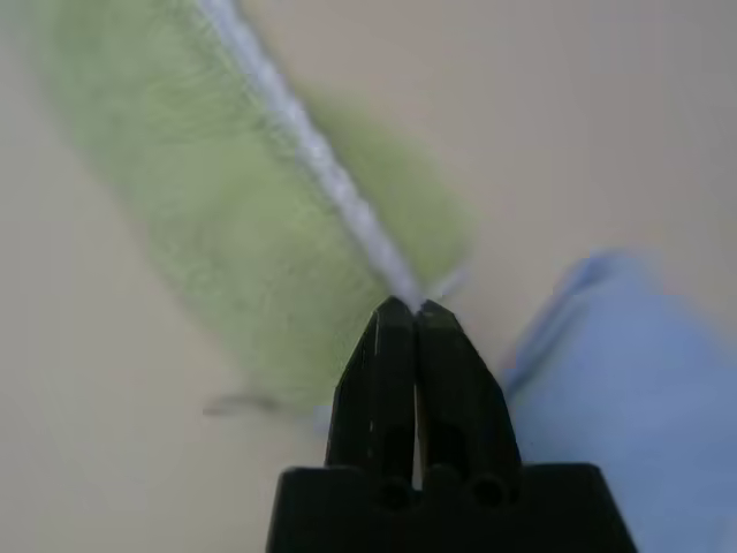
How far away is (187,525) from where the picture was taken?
17.5 cm

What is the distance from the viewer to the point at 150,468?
173 millimetres

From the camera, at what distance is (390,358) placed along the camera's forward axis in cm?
9.2

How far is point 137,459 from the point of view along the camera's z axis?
17.2 centimetres

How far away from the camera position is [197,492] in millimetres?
177
